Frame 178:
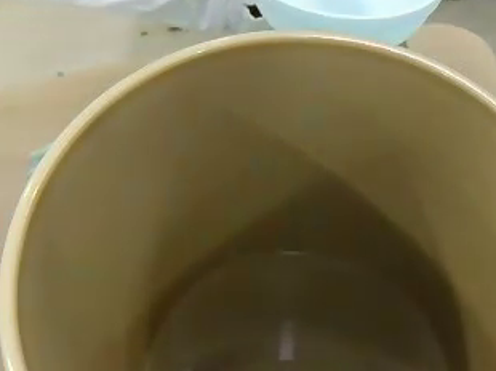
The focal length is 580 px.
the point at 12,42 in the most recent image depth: 2.2 metres
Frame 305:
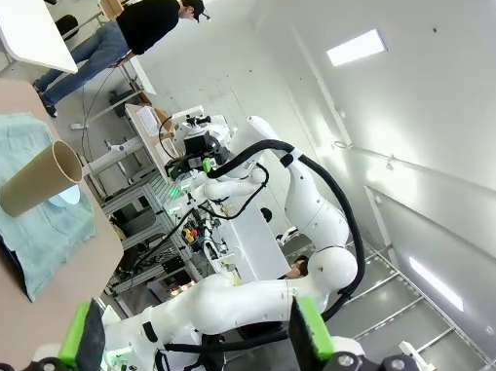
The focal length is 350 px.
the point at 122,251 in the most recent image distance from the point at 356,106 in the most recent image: 2.7 metres
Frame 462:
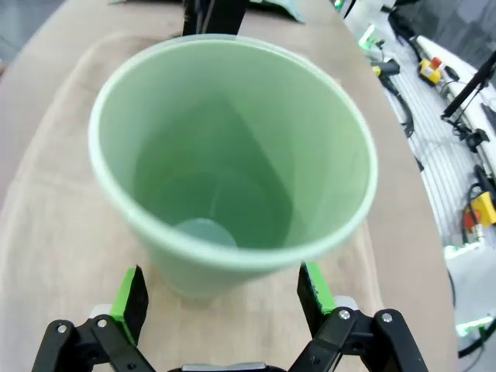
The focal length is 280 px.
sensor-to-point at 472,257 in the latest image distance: 0.4 metres
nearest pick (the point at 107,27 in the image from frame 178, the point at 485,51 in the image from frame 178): The point at 485,51 in the image from frame 178
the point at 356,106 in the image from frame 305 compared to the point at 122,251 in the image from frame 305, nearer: The point at 122,251 in the image from frame 305
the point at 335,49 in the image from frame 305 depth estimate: 2.9 metres
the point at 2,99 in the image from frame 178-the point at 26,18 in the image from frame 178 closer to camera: The point at 2,99 in the image from frame 178
